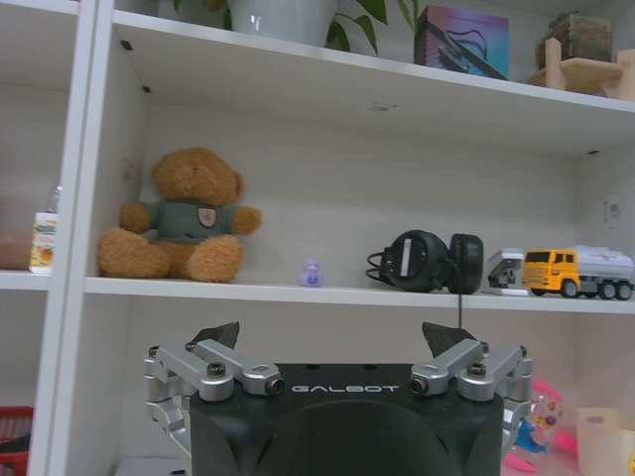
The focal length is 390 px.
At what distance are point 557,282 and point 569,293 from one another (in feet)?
0.091

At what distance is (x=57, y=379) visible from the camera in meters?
0.452

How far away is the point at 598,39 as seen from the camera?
739mm

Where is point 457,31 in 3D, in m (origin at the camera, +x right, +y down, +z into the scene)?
(0.254, -0.368, 0.673)

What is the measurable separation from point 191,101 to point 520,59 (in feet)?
2.448

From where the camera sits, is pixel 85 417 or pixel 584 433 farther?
pixel 584 433

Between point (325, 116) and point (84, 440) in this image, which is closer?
point (84, 440)

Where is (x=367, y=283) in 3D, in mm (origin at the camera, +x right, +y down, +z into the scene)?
(111, 85, 788)

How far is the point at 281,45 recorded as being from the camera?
21.21 inches

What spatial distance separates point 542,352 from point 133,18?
38.69 inches

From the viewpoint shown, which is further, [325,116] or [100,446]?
[325,116]

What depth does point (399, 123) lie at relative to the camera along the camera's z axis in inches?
29.92

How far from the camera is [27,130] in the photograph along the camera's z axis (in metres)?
0.674

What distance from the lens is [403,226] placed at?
0.811 metres

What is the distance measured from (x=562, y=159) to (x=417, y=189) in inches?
15.02

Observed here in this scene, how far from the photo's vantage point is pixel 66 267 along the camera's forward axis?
462 mm

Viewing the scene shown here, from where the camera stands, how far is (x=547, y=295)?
2.307 ft
